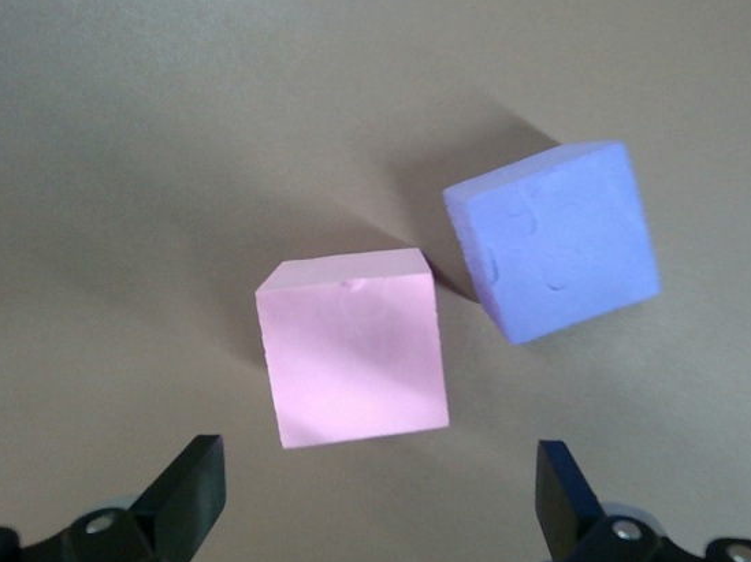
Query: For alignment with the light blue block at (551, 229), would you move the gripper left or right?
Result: right
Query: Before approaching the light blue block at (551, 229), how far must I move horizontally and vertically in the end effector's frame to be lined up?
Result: right by 2.3 in, up by 2.9 in
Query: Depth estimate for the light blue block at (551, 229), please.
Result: 7.3 in
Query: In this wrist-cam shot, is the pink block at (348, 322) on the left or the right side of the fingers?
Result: left
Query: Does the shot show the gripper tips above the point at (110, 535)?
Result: yes
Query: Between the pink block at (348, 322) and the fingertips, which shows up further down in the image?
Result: the fingertips
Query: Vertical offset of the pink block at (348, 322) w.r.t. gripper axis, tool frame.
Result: up by 1.6 in
